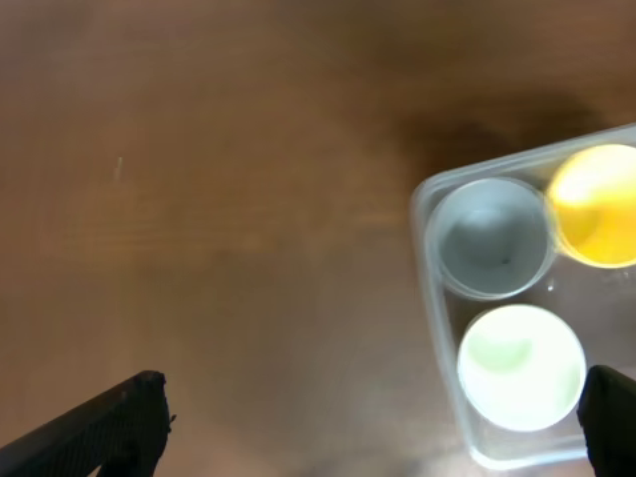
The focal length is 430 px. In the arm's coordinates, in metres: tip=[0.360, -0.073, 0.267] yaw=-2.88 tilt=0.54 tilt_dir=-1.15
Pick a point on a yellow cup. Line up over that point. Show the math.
Yellow cup: at (615, 199)
Spot straight below the gripper: (396, 302)
Error right in the picture ~ 0.154 m
Error up in the picture ~ 0.078 m
Picture right, in the arm's axes = (cos(yaw), sin(yaw)) = (cos(-2.88), sin(-2.88)) = (-0.966, -0.259)
Picture up, in the arm's axes = (-sin(yaw), cos(yaw)) = (0.259, -0.966)
Move = error right * picture right + error up * picture up = 0.154 * (-0.966, -0.259) + 0.078 * (0.259, -0.966) = (-0.129, -0.115) m
New position = tip + move = (0.360, -0.073) + (-0.129, -0.115) = (0.231, -0.188) m
Distance to move = sqrt((-0.129)**2 + (-0.115)**2) = 0.173 m
Lined up already (within 0.02 m)? 0.173 >= 0.02, so no
